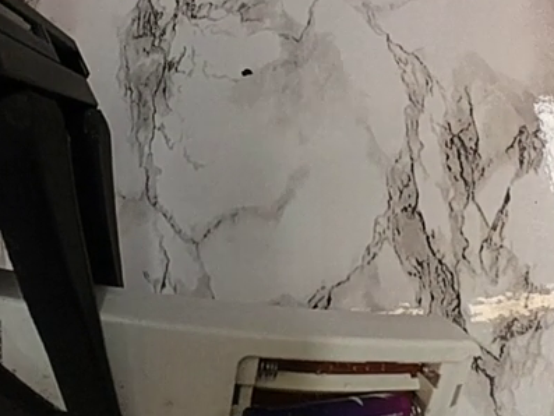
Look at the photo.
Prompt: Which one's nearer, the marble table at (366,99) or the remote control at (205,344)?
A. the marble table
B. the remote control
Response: B. the remote control

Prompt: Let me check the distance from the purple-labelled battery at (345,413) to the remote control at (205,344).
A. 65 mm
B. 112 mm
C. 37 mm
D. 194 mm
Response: C. 37 mm

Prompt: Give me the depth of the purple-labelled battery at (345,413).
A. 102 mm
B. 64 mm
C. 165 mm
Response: A. 102 mm

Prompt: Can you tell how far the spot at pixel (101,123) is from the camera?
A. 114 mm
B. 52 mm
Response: A. 114 mm

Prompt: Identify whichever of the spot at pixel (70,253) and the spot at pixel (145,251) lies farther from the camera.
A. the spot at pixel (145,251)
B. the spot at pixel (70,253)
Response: A. the spot at pixel (145,251)

